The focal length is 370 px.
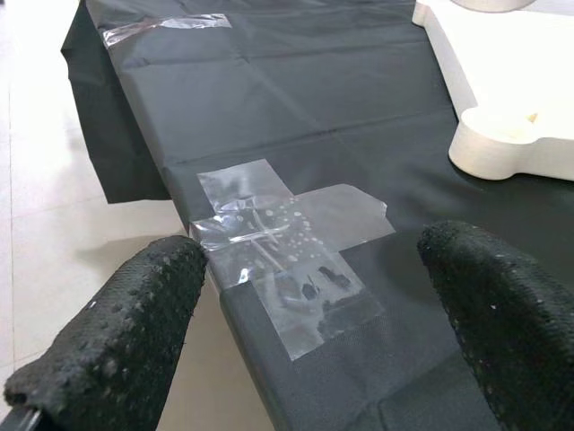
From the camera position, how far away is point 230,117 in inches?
12.98

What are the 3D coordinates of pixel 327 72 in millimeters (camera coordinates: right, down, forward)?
(44, -160, 414)

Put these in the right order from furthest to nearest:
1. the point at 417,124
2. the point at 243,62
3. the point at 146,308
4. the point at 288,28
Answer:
the point at 288,28
the point at 243,62
the point at 417,124
the point at 146,308

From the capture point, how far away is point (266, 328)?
0.179 meters

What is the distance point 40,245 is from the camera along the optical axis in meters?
1.017

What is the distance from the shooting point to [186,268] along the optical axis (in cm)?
8.9

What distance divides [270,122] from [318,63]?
5.89 inches

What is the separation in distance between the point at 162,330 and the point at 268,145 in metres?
0.238

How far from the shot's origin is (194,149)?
0.292 m

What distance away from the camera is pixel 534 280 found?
0.067 metres

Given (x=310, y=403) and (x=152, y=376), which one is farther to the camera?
(x=310, y=403)

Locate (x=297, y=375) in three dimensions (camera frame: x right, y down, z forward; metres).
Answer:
(0.004, 0.072, 0.161)

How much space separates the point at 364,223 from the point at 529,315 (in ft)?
0.568

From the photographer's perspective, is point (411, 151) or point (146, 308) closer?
point (146, 308)

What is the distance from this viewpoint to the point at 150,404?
68 mm

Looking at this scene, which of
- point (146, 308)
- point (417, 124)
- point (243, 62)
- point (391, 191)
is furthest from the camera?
point (243, 62)

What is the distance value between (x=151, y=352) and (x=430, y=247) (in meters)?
0.072

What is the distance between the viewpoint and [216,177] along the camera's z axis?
26.7cm

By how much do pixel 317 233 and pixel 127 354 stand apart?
17.3cm

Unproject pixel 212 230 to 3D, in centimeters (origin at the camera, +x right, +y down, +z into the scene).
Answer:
(-4.8, 1.1, 22.7)

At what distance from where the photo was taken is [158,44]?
436mm

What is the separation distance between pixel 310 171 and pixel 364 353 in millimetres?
145

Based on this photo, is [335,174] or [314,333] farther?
[335,174]
